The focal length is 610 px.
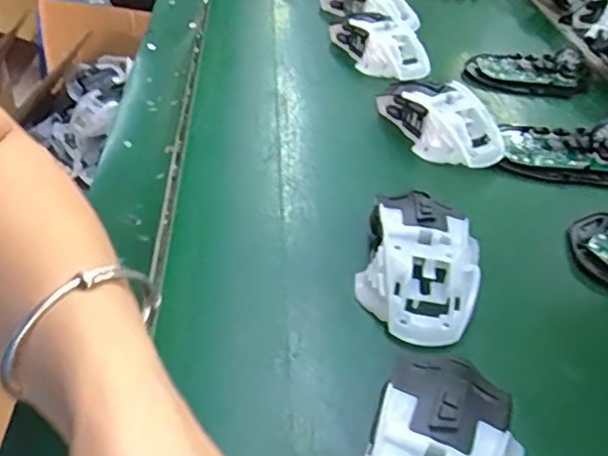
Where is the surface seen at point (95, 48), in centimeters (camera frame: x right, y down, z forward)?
(-36.6, -31.4, 106.2)

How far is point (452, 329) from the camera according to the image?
0.32 m

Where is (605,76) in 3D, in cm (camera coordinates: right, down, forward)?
(29.3, -14.8, 58.9)

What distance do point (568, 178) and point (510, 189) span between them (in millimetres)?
45

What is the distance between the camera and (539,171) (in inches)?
17.60

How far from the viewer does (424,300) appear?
329mm

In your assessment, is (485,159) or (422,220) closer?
(422,220)

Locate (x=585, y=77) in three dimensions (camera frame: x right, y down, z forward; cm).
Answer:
(27.1, -14.5, 58.3)

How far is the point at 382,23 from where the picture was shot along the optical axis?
56.8 centimetres

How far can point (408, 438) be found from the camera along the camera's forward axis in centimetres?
24.1

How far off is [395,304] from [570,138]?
239mm

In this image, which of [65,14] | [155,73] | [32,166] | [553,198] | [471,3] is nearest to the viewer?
[32,166]

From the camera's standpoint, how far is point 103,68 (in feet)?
3.41

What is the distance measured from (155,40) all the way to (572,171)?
1.264ft

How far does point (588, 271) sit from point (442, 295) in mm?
109

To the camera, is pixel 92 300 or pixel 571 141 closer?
pixel 92 300

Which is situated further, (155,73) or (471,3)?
(471,3)

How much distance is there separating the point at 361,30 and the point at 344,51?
1.41 inches

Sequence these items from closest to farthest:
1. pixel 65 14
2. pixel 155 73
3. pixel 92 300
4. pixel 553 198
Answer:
pixel 92 300
pixel 553 198
pixel 155 73
pixel 65 14

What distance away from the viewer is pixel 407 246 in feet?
1.09

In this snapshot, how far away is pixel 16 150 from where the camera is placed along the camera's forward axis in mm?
282

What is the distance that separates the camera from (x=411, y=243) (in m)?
0.34
